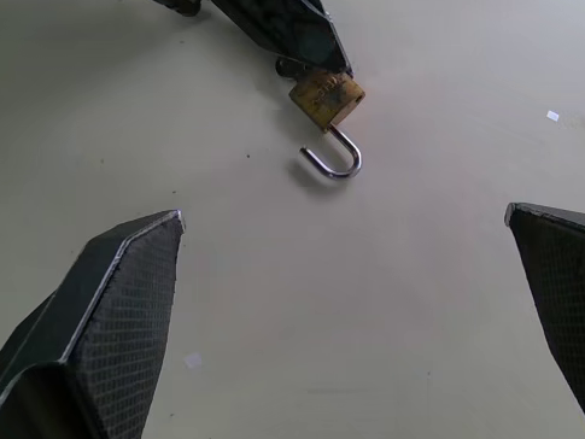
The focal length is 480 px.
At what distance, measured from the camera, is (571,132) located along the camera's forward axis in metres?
0.220

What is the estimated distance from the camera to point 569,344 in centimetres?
8.0

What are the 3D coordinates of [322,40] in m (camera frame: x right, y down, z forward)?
(0.012, -0.070, 0.184)

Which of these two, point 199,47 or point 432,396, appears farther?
point 199,47

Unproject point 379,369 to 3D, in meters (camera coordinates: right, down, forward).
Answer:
(0.028, 0.048, 0.153)

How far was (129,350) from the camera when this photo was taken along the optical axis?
0.240ft

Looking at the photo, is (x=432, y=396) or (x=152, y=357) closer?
(x=152, y=357)

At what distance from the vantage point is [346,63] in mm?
192

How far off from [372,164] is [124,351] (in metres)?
0.146

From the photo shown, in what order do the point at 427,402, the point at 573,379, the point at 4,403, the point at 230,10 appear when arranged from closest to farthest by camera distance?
the point at 4,403 < the point at 573,379 < the point at 427,402 < the point at 230,10

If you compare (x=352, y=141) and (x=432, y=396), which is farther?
(x=352, y=141)

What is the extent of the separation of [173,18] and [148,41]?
0.018 metres

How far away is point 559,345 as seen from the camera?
0.084 m

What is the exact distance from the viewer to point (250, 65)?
8.45 inches

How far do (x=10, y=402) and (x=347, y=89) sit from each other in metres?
0.171

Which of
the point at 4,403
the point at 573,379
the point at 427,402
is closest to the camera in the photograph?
the point at 4,403

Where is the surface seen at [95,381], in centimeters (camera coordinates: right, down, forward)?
(-2.6, 2.1, 6.3)

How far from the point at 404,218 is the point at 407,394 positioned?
6.7 cm

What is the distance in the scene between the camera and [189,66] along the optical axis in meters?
0.209

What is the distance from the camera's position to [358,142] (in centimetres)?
20.3

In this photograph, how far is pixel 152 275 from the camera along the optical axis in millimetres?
85

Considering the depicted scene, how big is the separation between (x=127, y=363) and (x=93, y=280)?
0.014 metres

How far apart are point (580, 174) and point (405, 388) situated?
0.438ft
